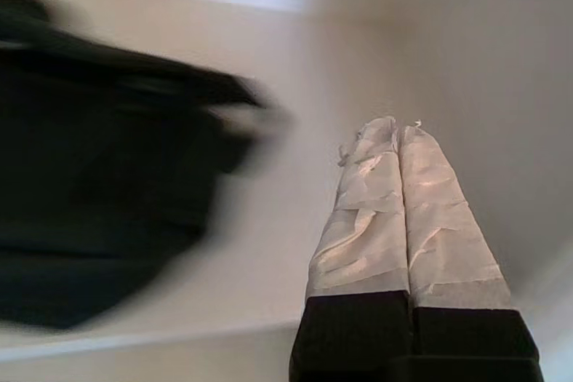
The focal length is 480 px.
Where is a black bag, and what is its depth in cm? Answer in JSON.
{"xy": [58, 149], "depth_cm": 33.2}
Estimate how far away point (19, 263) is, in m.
0.268
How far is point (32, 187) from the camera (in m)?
0.297
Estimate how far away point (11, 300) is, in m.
0.287
